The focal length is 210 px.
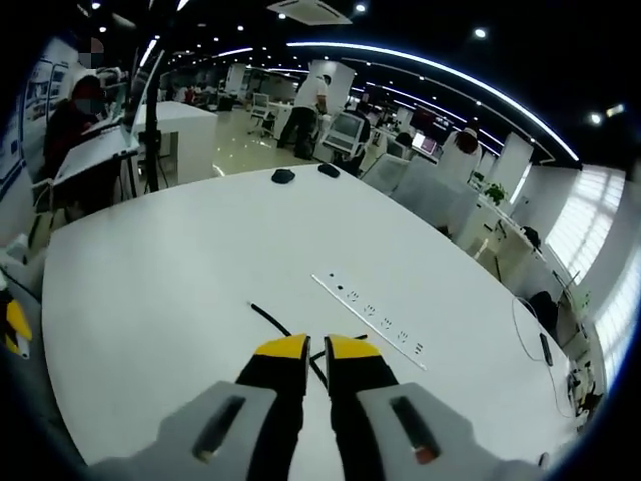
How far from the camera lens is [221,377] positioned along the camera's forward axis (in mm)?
216

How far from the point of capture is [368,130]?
98.50 inches

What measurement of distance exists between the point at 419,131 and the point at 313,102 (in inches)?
70.83

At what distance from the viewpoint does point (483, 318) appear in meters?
0.442

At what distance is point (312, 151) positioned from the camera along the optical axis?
11.801 feet

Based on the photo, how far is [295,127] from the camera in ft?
11.136

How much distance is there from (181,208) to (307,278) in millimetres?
361

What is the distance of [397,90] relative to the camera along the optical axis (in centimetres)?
454.6

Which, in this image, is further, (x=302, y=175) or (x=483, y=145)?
(x=483, y=145)

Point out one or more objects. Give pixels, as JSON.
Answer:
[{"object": "cable", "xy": [268, 317]}]

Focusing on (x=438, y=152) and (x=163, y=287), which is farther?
(x=438, y=152)

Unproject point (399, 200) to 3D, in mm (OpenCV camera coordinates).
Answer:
(440, -233, 1106)

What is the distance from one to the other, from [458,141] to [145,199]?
256.3 cm

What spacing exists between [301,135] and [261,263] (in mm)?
3533

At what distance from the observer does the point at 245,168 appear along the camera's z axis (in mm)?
2551

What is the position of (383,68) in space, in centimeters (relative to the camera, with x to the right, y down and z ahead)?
(172.9, -477.8, 414.2)

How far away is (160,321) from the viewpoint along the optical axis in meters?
0.238

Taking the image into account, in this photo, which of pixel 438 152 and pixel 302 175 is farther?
pixel 438 152
